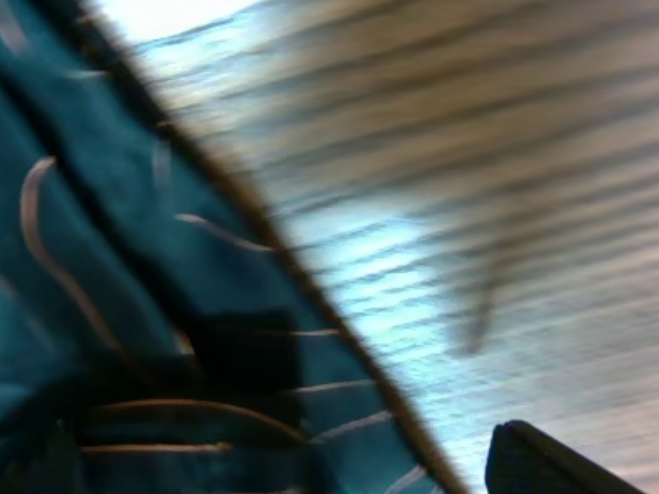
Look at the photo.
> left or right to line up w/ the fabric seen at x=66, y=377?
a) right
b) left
b
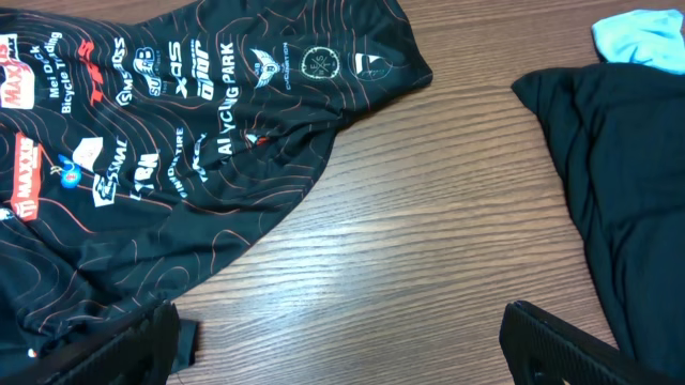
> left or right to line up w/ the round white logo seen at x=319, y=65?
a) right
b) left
b
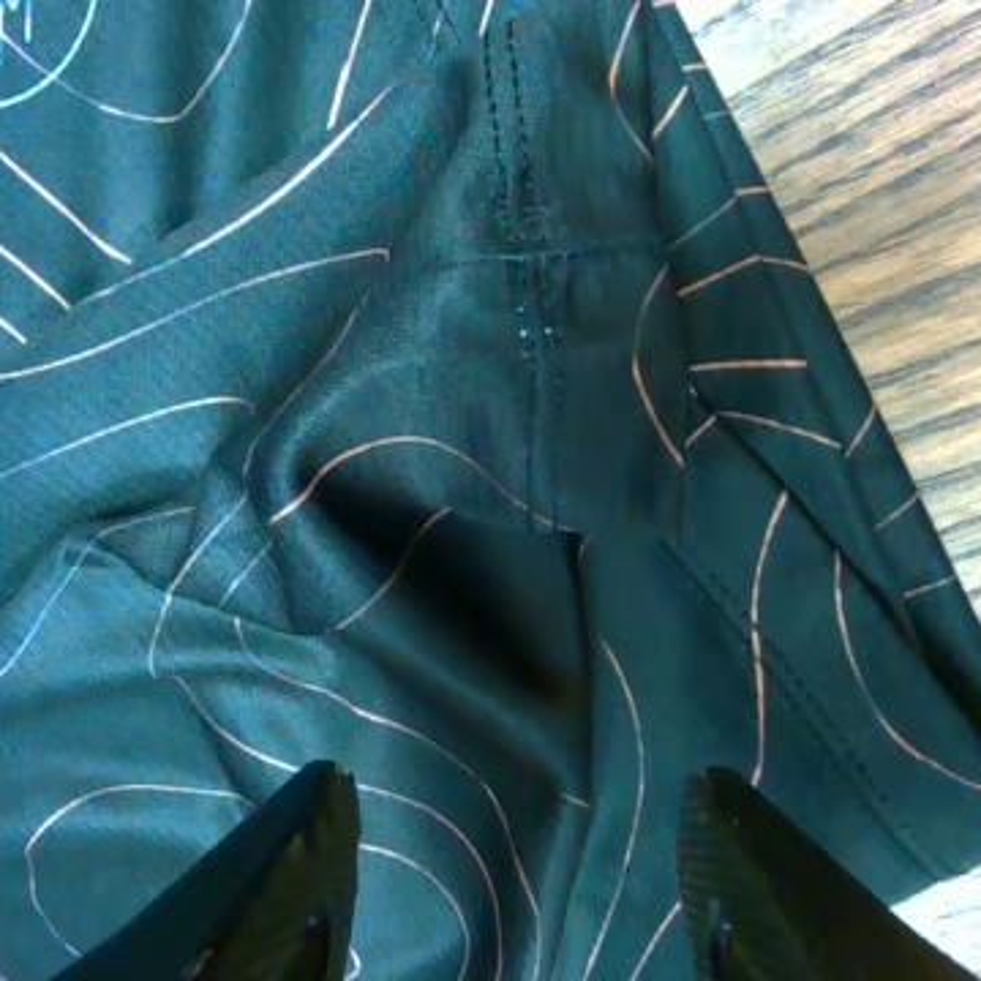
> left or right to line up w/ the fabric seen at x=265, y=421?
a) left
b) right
a
